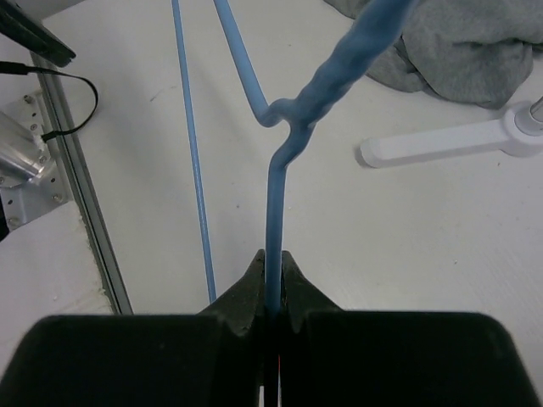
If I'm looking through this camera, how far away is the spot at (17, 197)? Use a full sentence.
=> The camera sees the spot at (17, 197) at a depth of 42.0 centimeters.
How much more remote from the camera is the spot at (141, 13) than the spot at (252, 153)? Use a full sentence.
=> Relative to the camera, the spot at (141, 13) is deeper than the spot at (252, 153) by 11.1 centimeters.
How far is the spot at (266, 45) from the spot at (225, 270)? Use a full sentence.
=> The real-world distance between the spot at (266, 45) and the spot at (225, 270) is approximately 32.0 centimeters.
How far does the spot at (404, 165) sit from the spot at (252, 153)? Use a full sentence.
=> Going straight from the spot at (252, 153) to the spot at (404, 165) covers 18.1 centimeters.
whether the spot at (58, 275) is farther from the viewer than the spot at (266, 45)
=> no
